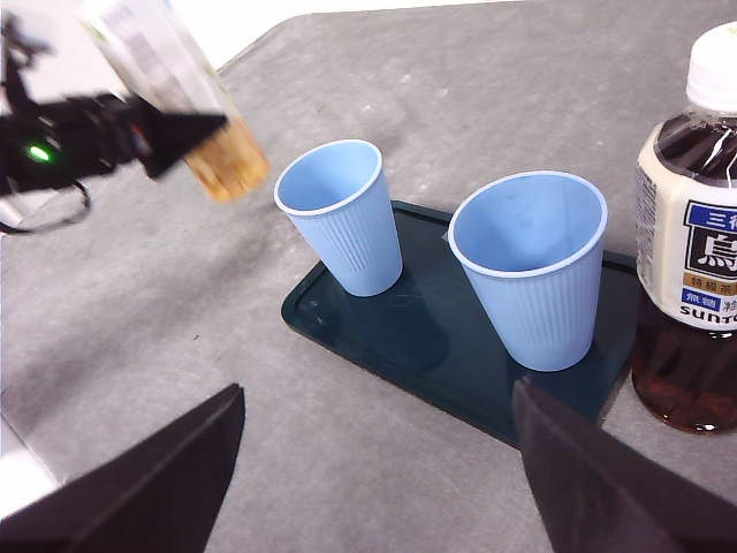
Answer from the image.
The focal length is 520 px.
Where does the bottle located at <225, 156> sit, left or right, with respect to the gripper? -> left
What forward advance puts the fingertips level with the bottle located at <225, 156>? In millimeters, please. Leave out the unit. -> 305
